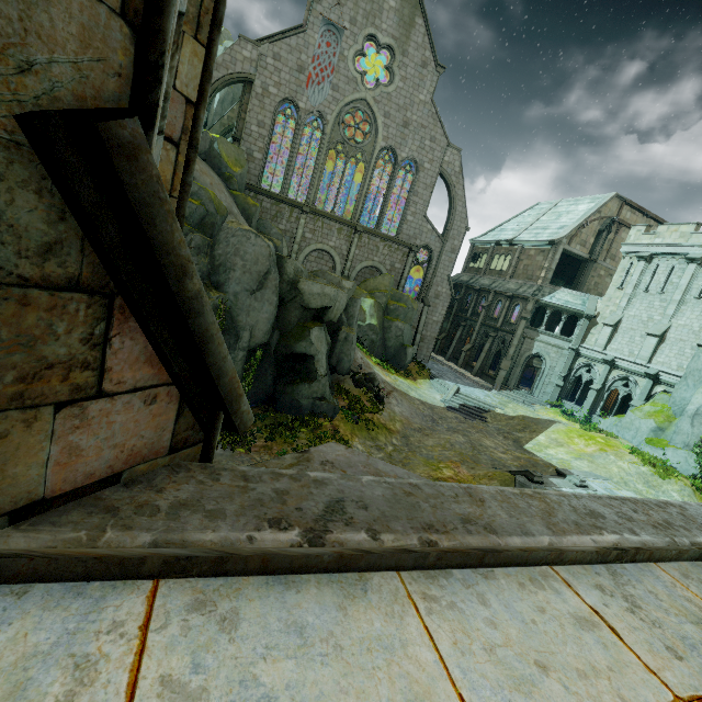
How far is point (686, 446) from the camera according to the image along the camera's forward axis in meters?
21.0

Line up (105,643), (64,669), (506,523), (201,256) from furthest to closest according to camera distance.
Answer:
(201,256), (506,523), (105,643), (64,669)

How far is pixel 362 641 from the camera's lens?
1.63m

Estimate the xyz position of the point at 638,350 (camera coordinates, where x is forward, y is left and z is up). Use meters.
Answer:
(26.91, -22.07, 0.04)

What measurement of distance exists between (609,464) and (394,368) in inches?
614

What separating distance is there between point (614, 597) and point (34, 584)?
11.2 feet

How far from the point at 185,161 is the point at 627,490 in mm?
23974

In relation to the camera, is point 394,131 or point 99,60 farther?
point 394,131

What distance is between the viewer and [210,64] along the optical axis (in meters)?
3.31

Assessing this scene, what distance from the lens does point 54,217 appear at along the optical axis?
119 cm

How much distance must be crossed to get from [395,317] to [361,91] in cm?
1832

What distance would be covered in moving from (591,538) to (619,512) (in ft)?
2.91

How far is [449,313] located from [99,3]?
44546mm

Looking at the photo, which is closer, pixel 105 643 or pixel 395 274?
pixel 105 643

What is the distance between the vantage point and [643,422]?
78.2ft

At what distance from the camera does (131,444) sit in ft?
5.85

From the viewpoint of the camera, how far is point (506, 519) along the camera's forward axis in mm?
2574

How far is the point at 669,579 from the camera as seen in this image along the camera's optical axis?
9.44ft

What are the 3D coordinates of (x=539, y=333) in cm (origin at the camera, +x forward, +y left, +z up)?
(3278, -1757, 159)

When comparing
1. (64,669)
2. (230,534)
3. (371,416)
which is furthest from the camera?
(371,416)

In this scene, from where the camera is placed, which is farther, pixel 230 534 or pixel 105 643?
pixel 230 534

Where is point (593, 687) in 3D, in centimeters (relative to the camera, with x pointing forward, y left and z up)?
(176, -122, -168)

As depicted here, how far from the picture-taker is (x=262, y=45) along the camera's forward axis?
25312mm
